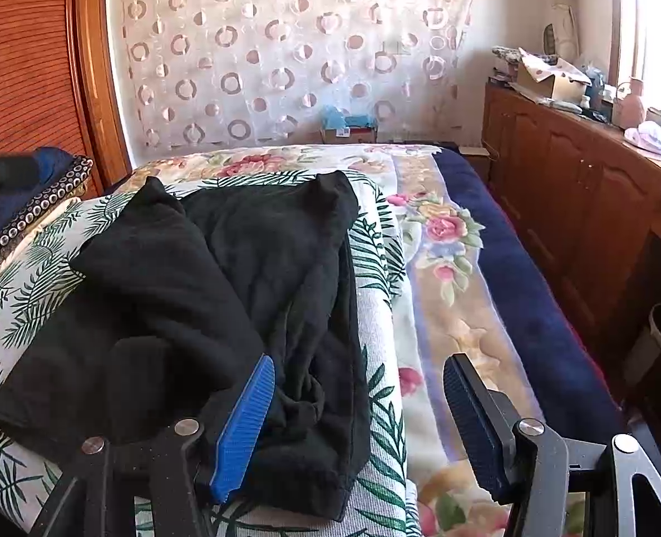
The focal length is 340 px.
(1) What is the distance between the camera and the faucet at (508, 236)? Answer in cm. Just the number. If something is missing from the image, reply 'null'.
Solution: null
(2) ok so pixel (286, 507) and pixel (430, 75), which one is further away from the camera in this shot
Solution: pixel (430, 75)
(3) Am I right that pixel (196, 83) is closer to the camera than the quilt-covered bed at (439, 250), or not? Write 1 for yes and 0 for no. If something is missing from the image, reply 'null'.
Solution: 0
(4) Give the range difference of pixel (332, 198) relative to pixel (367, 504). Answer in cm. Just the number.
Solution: 19.4
